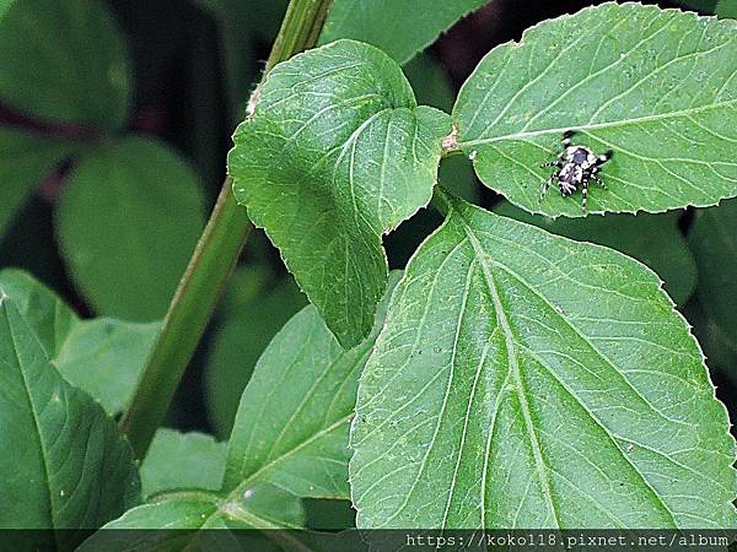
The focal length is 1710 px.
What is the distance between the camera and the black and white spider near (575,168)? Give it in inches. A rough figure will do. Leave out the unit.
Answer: 9
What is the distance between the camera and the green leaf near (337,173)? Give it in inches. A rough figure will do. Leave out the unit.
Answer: 9
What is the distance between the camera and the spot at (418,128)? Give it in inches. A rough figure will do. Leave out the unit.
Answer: 9
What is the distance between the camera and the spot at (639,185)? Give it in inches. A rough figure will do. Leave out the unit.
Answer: 9
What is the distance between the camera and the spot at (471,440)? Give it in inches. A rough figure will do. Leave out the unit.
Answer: 9
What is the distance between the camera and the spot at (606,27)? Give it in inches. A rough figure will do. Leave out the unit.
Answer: 9
